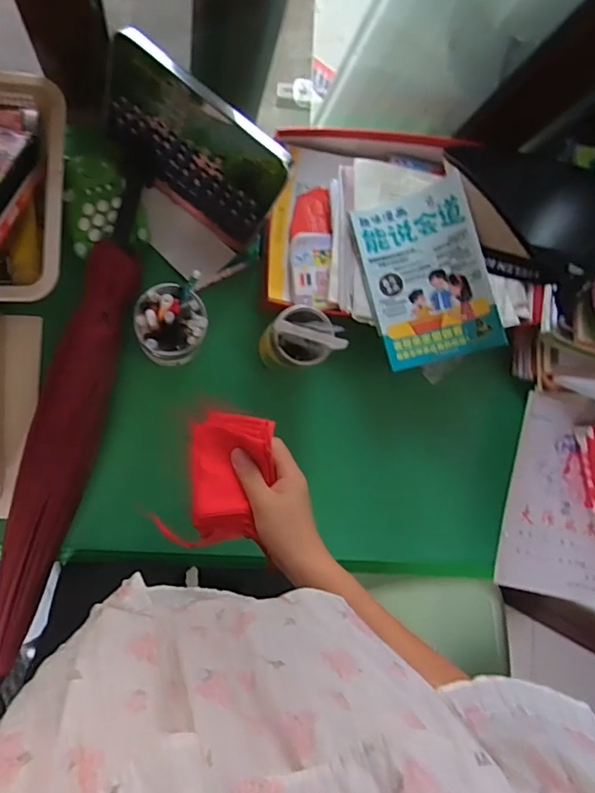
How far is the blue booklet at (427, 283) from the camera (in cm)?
59.7
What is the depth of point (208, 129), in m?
0.609
